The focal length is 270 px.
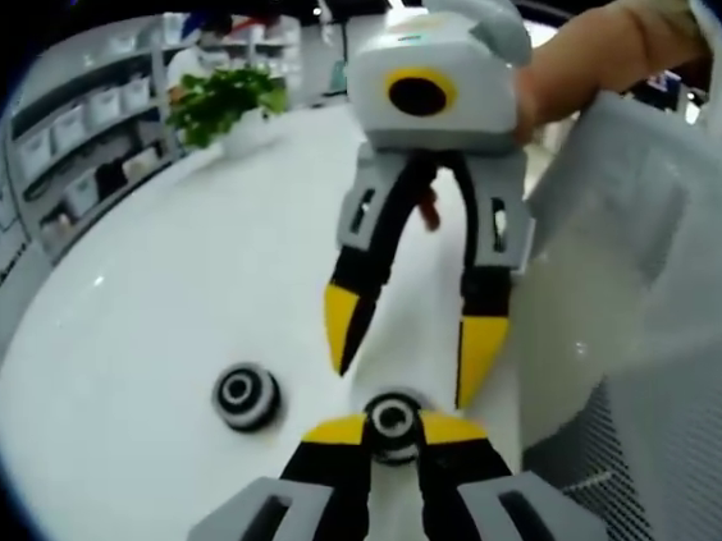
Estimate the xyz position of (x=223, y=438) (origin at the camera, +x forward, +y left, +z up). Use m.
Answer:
(0.130, 0.088, -0.100)

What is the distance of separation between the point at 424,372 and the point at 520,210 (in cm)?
10.7

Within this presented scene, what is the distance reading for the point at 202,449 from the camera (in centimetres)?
12.3

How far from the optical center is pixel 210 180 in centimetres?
55.6

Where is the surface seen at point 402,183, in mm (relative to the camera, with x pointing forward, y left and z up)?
(142, -22, 48)

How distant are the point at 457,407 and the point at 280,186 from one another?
41.0 cm

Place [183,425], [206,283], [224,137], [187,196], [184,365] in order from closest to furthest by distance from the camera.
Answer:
[183,425], [184,365], [206,283], [187,196], [224,137]

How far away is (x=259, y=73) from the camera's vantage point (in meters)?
0.558

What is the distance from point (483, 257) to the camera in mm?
114

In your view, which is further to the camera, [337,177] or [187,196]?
[187,196]

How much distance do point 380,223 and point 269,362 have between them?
0.118 metres

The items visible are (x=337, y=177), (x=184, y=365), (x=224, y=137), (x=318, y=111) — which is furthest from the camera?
(x=318, y=111)

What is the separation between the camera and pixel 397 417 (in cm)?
12.0

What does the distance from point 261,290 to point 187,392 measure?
108 mm

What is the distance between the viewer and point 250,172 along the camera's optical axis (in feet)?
1.748

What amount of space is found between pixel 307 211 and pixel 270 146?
52.3 centimetres

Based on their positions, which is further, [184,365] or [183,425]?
[184,365]

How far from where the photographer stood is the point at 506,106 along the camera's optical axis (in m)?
0.085

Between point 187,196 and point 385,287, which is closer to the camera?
point 385,287

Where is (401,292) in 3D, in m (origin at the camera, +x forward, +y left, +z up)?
(0.207, -0.031, -0.017)

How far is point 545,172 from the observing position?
194mm

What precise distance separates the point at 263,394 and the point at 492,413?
0.130 metres

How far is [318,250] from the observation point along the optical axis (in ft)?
0.866
